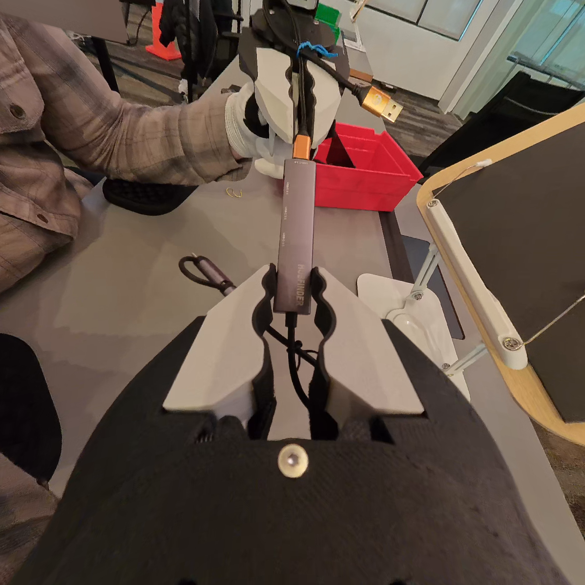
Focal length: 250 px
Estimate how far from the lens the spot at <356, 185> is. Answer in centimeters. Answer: ~51.8cm.
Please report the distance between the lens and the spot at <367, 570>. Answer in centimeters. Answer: ~3.7cm.
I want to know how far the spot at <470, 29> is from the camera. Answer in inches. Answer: ~140.7in.
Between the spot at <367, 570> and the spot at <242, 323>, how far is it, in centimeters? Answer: ~6.8cm.
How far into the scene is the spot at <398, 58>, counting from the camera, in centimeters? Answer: ~384.6cm.
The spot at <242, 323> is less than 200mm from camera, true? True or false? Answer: True.
